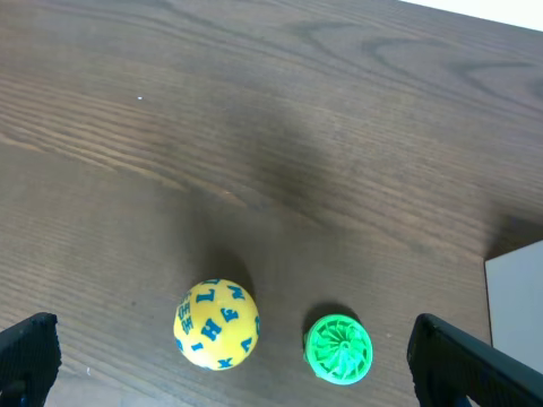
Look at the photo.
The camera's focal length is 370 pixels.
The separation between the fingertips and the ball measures 17cm.
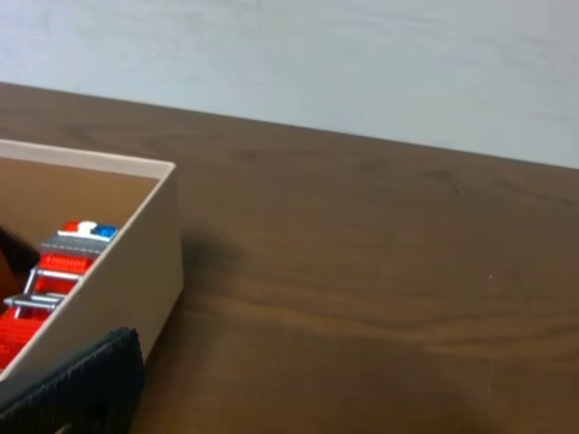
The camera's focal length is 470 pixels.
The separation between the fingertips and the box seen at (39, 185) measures 28cm.
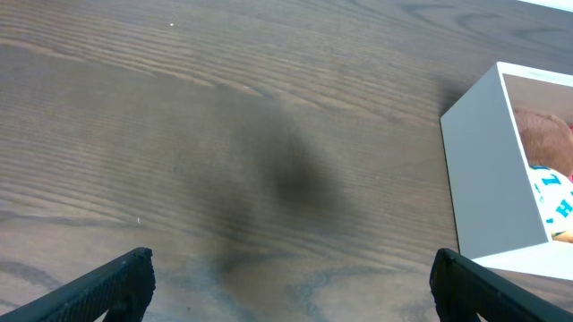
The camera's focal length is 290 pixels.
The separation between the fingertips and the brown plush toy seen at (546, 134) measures 32cm.
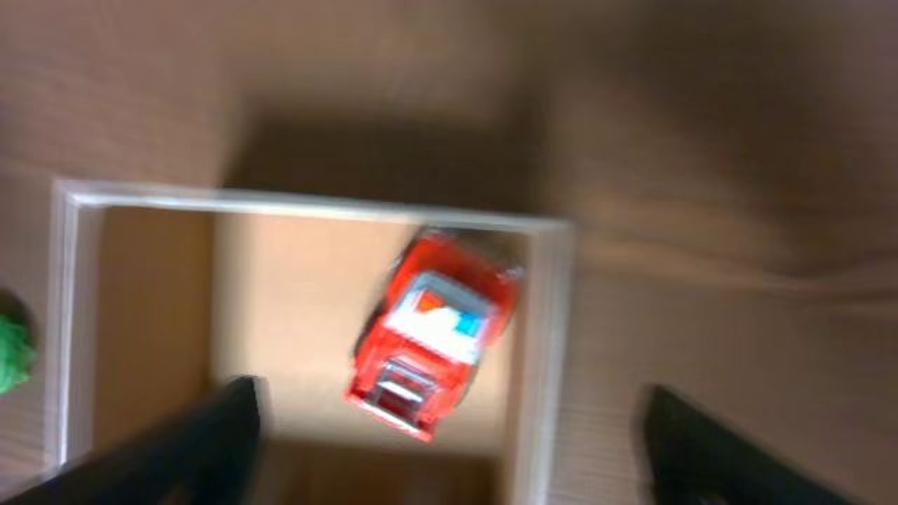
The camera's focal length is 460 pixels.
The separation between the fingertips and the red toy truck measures 11cm.
